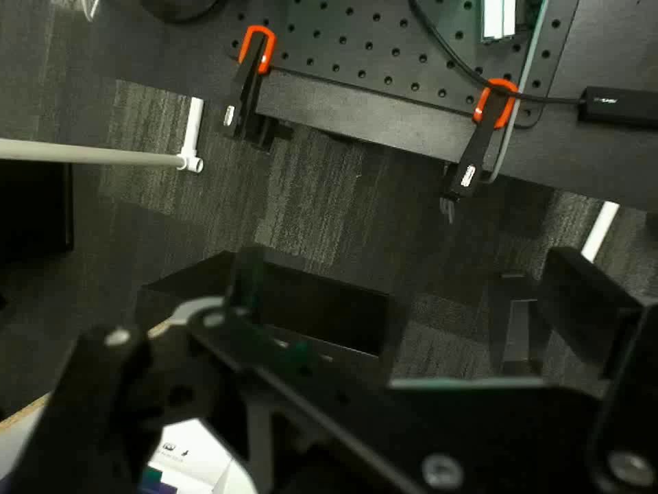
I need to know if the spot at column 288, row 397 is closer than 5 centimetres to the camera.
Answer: no
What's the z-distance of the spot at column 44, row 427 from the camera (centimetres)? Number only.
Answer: 7.9
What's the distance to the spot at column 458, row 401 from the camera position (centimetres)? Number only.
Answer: 9.1
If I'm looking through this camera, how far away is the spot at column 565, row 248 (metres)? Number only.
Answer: 0.155
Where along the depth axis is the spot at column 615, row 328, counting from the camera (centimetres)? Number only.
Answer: 12.6
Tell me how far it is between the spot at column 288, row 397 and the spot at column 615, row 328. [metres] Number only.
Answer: 0.088
